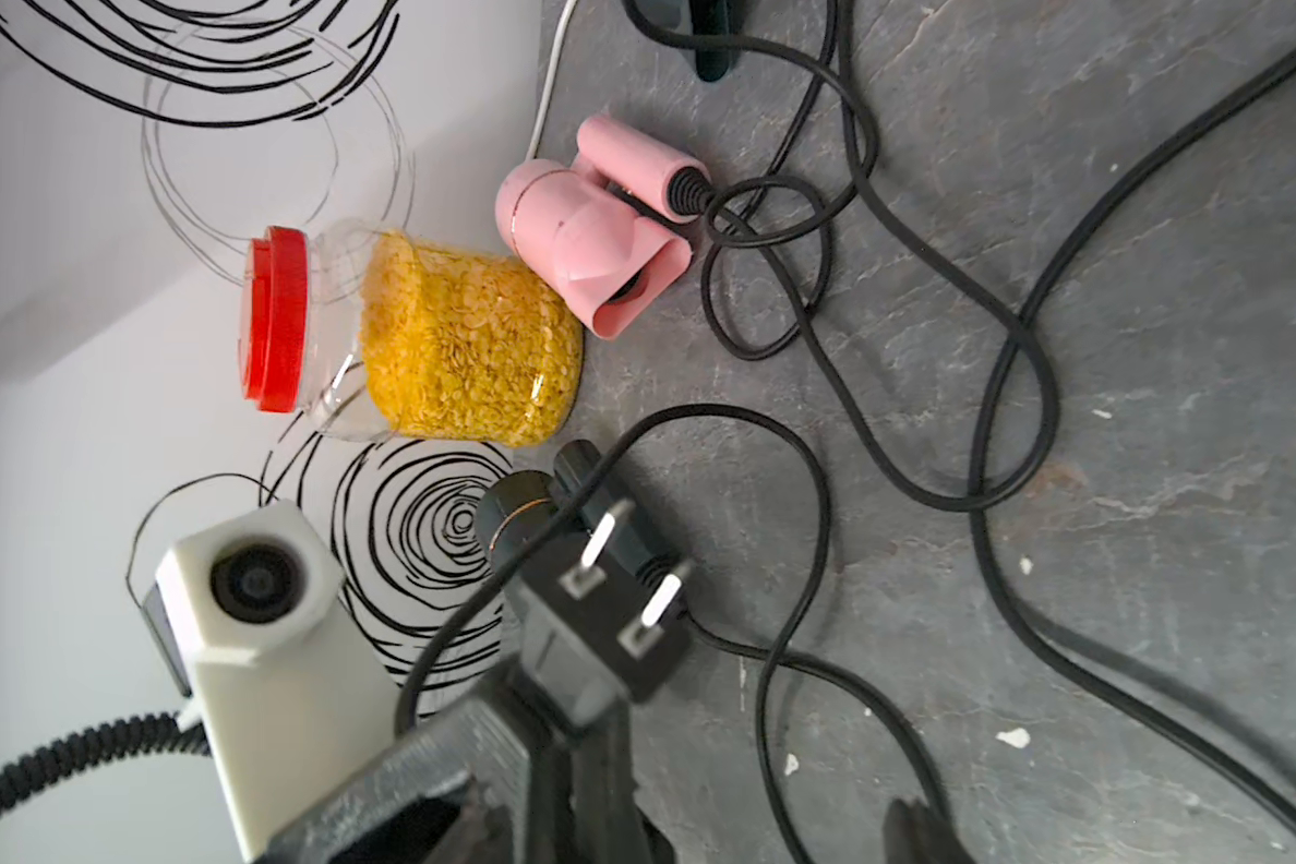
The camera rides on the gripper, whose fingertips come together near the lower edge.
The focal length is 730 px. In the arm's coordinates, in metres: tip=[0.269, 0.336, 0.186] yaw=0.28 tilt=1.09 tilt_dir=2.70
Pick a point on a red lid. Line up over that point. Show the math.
Red lid: pixel (275, 275)
Going straight down, the gripper lands at: (1247, 701)
Gap right in the picture ≈ -0.391 m
Gap up in the picture ≈ 0.180 m
Picture right, in the arm's axes = (cos(yaw), sin(yaw)) = (cos(0.28), sin(0.28)) = (0.961, 0.276)
Picture up, in the arm's axes = (-sin(yaw), cos(yaw)) = (-0.276, 0.961)
Move = gap right · picture right + gap up · picture up = -0.391 · (0.961, 0.276) + 0.180 · (-0.276, 0.961) = (-0.425, 0.065) m
Goal = tip + move = (0.269, 0.336) + (-0.425, 0.065) = (-0.156, 0.401) m
Distance to move = √((-0.425)² + 0.065²) = 0.430 m
Lined up already (within 0.02 m)? 0.430 ≥ 0.02, so no
